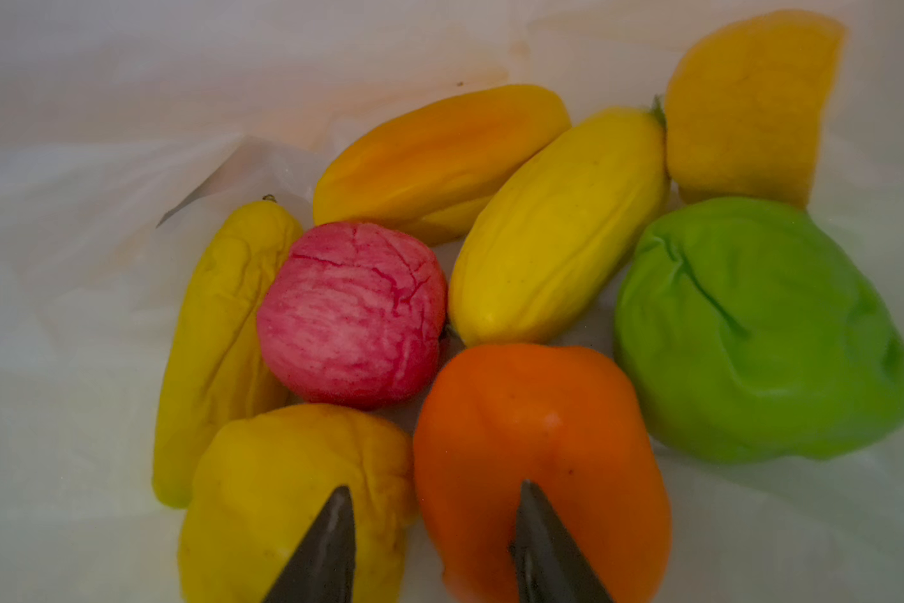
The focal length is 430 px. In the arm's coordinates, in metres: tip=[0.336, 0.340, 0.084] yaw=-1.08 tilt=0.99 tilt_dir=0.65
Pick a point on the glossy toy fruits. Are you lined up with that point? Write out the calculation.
Glossy toy fruits: at (762, 327)
Spot straight below the gripper: (445, 508)
Error right in the image: about 0.084 m
Error up in the image: about 0.037 m
Image right, in the arm's axes = (cos(yaw), sin(yaw)) = (cos(-1.08), sin(-1.08)) = (0.471, -0.882)
Image up, in the arm's axes = (-sin(yaw), cos(yaw)) = (0.882, 0.471)
Move = error right * image right + error up * image up = 0.084 * (0.471, -0.882) + 0.037 * (0.882, 0.471) = (0.072, -0.057) m
New position = tip + move = (0.336, 0.340) + (0.072, -0.057) = (0.408, 0.283) m
Length of the move = sqrt(0.072^2 + (-0.057)^2) = 0.092 m
Lined up (within 0.02 m)? 0.092 >= 0.02, so no
